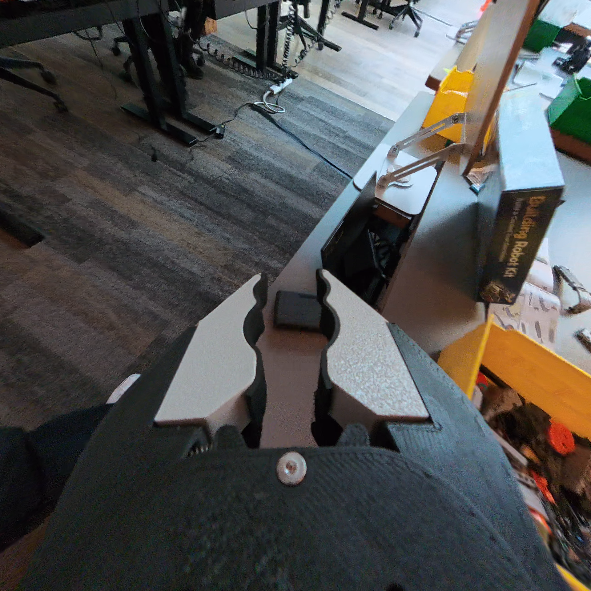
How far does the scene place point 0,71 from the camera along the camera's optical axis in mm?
1368

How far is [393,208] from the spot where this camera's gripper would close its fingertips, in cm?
48.2

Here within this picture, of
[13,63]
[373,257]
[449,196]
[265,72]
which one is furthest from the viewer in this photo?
[265,72]

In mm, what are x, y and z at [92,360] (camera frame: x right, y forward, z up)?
(-764, 933, -244)

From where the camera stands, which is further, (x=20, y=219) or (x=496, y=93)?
(x=20, y=219)

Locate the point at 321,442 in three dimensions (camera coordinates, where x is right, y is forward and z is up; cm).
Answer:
(3.2, 30.8, -18.2)

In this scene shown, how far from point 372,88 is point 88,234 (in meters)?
2.825

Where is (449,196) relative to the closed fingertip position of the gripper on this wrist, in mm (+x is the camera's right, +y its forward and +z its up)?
(378, 453, 228)

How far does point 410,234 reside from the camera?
0.559 m

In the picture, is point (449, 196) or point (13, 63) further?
point (13, 63)

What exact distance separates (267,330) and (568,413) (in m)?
0.429

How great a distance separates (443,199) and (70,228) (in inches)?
60.77

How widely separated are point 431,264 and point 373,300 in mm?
131

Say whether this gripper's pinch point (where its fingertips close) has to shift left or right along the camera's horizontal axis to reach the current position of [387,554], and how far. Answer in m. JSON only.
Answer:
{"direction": "right", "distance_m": 0.016}

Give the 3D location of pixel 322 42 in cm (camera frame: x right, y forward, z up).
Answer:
(29.4, 267.2, 273.2)

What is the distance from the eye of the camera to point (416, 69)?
2946 millimetres

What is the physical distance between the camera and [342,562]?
39mm

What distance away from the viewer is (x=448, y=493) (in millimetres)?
47

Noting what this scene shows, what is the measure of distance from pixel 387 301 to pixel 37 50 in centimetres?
307.9

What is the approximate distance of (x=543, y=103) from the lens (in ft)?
3.219

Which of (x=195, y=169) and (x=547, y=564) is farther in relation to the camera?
(x=195, y=169)

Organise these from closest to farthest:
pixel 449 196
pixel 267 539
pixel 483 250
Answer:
pixel 267 539, pixel 483 250, pixel 449 196

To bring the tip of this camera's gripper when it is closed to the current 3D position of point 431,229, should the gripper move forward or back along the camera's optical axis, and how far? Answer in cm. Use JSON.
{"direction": "forward", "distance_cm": 38.4}

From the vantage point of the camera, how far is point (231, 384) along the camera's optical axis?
7.2 centimetres

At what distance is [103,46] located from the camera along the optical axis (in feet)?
6.564

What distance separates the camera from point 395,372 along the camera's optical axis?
7.5 cm

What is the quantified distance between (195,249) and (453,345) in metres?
1.189
